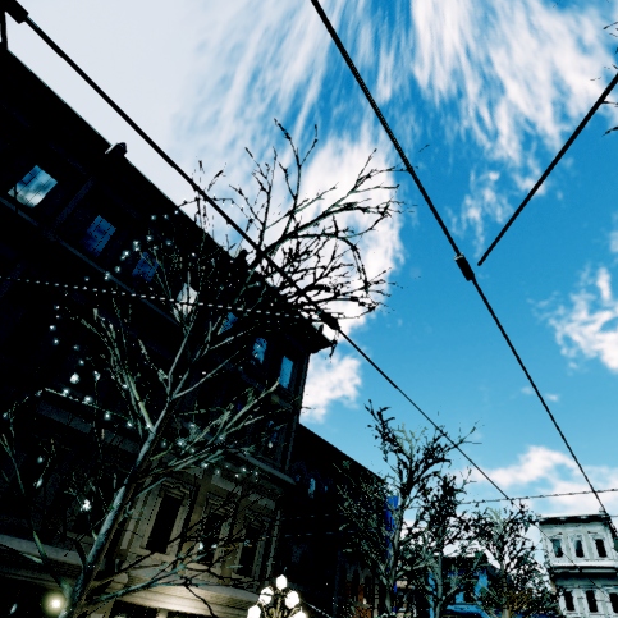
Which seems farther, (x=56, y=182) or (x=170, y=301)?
(x=56, y=182)

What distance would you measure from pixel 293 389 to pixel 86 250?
29.2 ft

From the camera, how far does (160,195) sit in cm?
1430

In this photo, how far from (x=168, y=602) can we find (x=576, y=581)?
35.3 m

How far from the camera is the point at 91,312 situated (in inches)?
453

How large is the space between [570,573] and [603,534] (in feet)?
13.9

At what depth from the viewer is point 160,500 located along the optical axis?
10857 mm

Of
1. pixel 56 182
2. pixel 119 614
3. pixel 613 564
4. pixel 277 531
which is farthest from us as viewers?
pixel 613 564

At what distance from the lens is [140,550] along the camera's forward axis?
9944 millimetres

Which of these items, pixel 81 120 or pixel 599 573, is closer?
pixel 81 120

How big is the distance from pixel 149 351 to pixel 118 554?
213 inches

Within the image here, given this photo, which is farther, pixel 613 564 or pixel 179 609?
pixel 613 564

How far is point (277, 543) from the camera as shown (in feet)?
43.1

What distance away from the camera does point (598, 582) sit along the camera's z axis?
95.1ft

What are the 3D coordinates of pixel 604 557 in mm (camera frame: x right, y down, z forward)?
(23676, 19901, 29621)

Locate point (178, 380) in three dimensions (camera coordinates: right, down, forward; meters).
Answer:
(-3.96, 2.25, 12.65)

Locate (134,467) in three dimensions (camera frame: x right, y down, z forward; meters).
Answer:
(-3.02, 2.80, 7.13)

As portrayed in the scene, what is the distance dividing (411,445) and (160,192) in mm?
12388

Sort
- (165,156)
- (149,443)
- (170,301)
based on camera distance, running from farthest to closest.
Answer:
1. (149,443)
2. (170,301)
3. (165,156)

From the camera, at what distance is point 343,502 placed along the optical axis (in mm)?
17083

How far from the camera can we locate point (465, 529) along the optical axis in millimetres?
16376

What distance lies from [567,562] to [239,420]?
33807mm

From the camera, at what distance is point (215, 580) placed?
11236 mm
